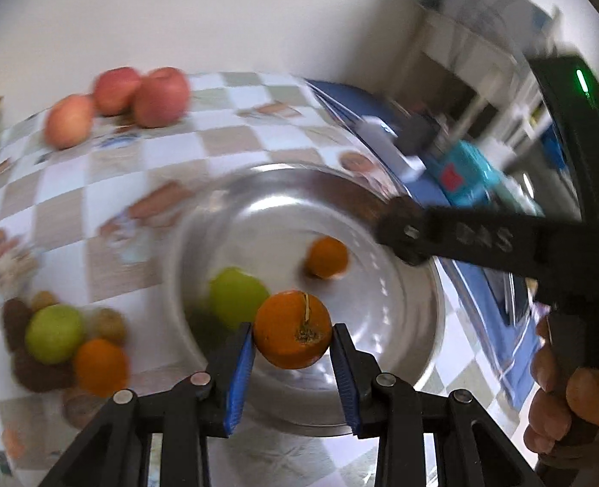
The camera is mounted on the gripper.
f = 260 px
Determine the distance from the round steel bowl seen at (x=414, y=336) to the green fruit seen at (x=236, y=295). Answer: Approx. 6.3 inches
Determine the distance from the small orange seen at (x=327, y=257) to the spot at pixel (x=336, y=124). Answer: Approx. 10.9 inches
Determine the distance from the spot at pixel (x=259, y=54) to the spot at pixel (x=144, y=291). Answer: Approx. 17.5 inches
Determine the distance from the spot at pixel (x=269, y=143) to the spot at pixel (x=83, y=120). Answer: Approx. 9.3 inches
